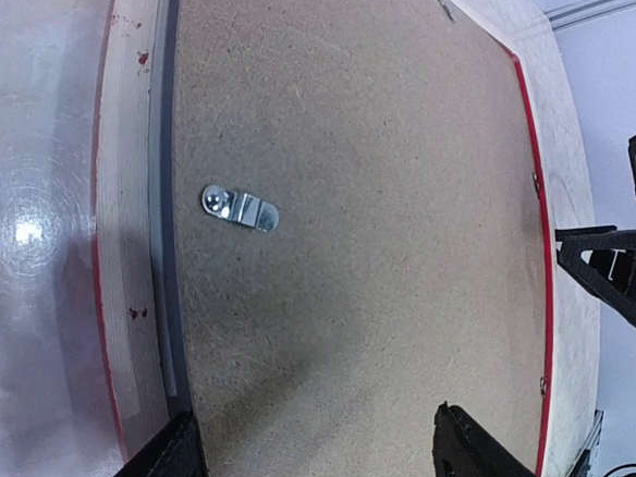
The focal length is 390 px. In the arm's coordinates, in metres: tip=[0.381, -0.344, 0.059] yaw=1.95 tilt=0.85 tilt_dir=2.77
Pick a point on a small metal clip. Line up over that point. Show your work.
Small metal clip: pixel (241, 208)
Where the gripper would land: (252, 399)
Gap right in the picture ~ -0.004 m
Gap up in the picture ~ 0.065 m
Picture right, in the arm's axes = (cos(yaw), sin(yaw)) = (cos(1.95), sin(1.95)) = (-0.370, 0.929)
Picture up, in the arm's axes = (-sin(yaw), cos(yaw)) = (-0.929, -0.370)
Move = gap right * picture right + gap up * picture up = -0.004 * (-0.370, 0.929) + 0.065 * (-0.929, -0.370) = (-0.059, -0.028) m
Target = tip + move = (0.381, -0.344) + (-0.059, -0.028) = (0.322, -0.372) m
Length of the move = sqrt((-0.059)**2 + (-0.028)**2) = 0.065 m
Lined up before moving (within 0.02 m)? 0.065 >= 0.02, so no
